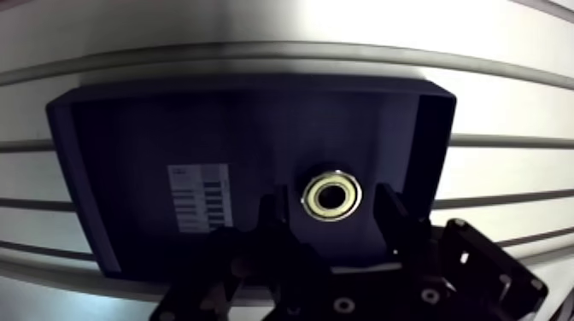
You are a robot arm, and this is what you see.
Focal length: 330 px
Operator: Planning a pinch grasp on the white label: how wide is it? Report lengths in cm.
Robot: Somewhere near 3.5 cm.
